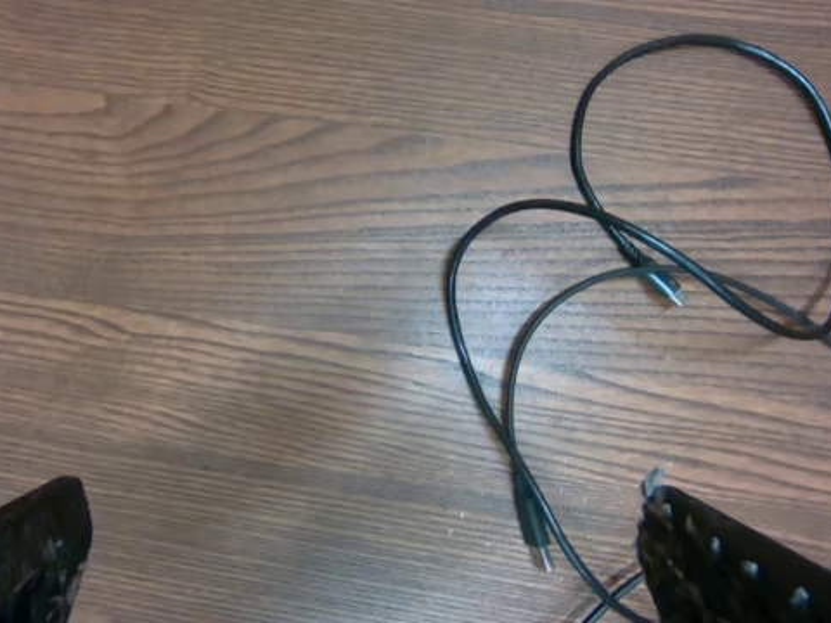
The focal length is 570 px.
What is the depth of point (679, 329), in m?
0.304
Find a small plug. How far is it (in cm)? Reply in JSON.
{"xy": [534, 530], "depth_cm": 29.1}
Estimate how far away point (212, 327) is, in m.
0.310
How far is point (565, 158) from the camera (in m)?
0.317
